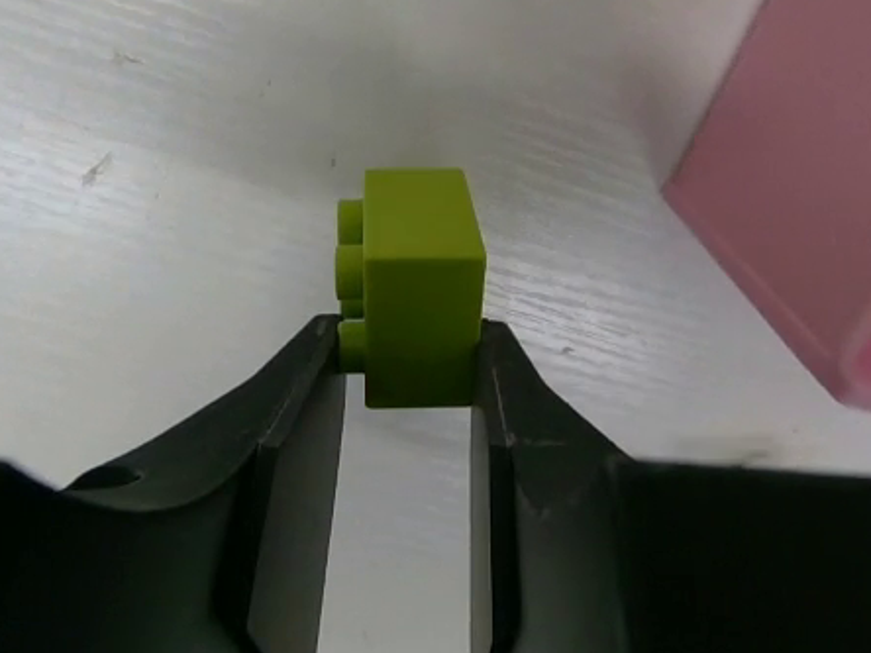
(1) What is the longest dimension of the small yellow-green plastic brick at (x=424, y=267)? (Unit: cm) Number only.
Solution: 4.6
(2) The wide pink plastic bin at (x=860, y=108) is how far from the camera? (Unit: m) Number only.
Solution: 0.123
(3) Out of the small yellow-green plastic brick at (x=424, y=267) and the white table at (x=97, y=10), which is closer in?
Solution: small yellow-green plastic brick
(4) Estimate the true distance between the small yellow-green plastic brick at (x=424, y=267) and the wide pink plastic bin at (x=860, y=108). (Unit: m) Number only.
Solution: 0.075
